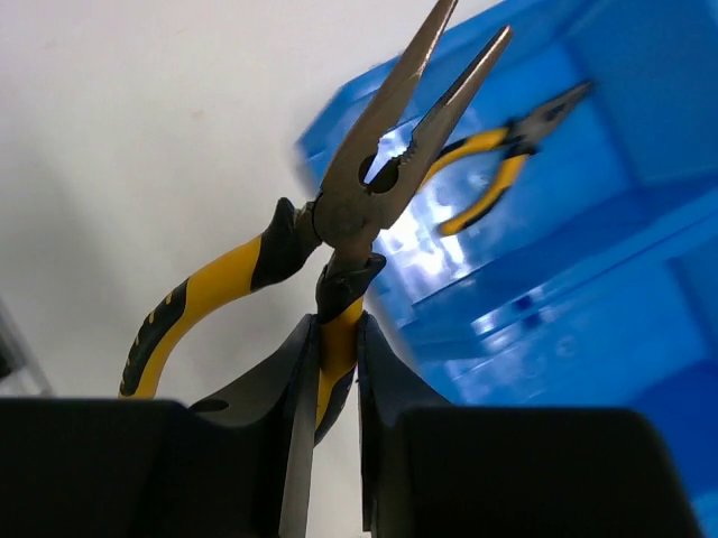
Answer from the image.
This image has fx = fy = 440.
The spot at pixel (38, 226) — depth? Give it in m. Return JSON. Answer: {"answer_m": 0.336}
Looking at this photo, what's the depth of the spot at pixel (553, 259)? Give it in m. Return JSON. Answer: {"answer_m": 0.268}
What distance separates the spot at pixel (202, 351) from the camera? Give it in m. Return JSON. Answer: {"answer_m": 0.345}
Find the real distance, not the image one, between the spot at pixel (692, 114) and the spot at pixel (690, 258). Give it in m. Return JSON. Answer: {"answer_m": 0.119}
